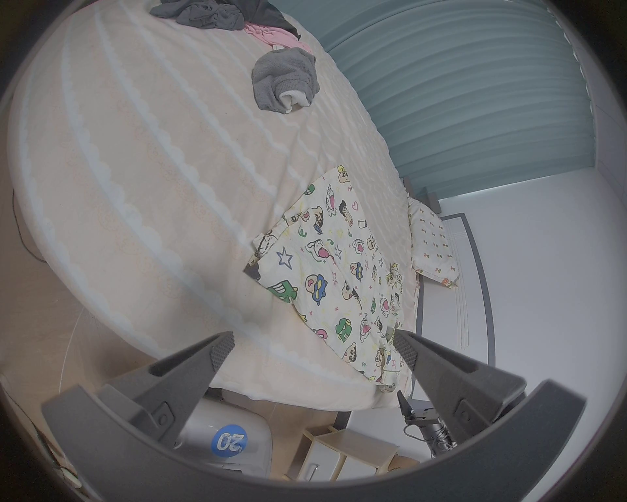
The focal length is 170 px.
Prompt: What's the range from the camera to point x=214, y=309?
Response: Depth: 6in.

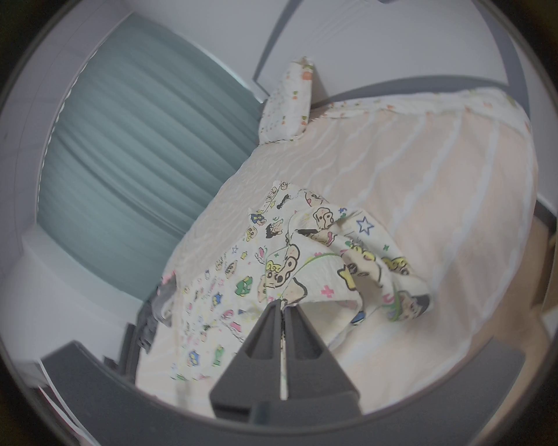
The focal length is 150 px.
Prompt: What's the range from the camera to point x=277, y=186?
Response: Depth: 17in.

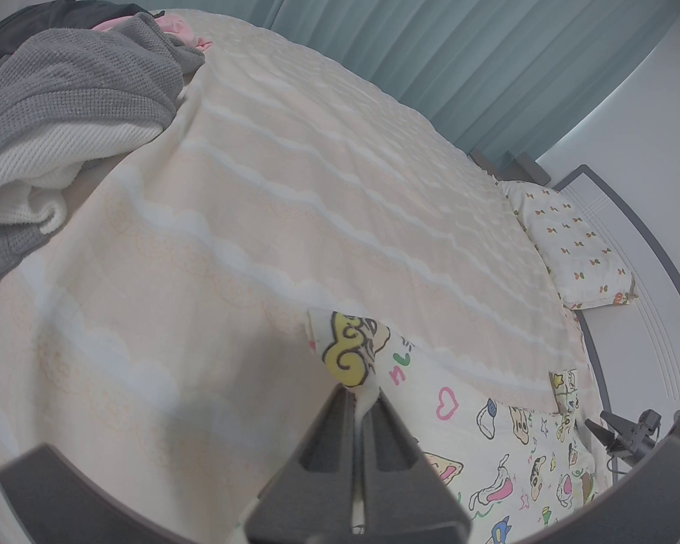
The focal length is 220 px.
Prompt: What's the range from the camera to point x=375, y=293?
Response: Depth: 6in.

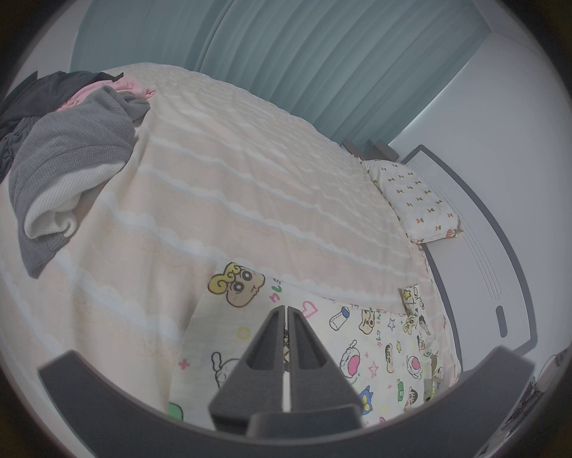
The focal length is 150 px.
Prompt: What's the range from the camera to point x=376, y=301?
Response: Depth: 9in.

